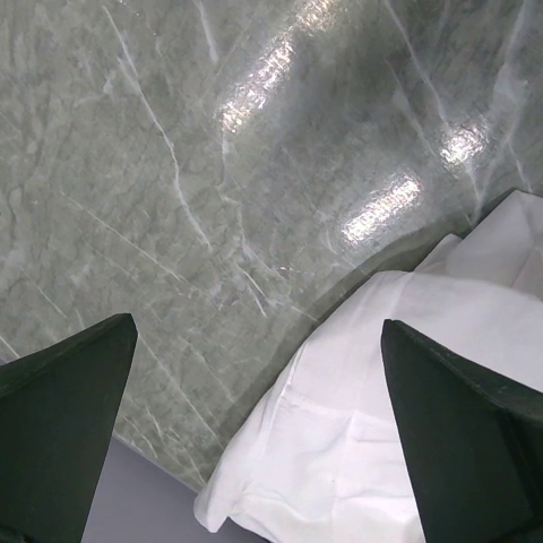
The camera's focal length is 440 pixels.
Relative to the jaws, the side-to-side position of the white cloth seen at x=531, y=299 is 4.4in to the right.
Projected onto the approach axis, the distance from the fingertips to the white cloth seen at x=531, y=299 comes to 1.1in.
